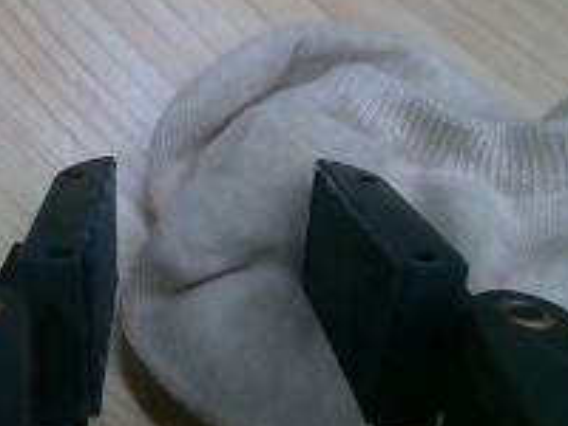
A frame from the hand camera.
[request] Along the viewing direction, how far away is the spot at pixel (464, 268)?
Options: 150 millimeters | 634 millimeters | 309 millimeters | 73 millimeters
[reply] 73 millimeters
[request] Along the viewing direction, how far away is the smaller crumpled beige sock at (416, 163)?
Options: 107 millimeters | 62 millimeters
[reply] 107 millimeters
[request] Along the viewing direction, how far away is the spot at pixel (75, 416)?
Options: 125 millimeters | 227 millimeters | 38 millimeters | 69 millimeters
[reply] 69 millimeters
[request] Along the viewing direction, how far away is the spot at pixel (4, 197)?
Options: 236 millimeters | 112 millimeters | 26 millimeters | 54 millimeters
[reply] 112 millimeters
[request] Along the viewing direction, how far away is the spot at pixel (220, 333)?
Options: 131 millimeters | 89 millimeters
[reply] 89 millimeters
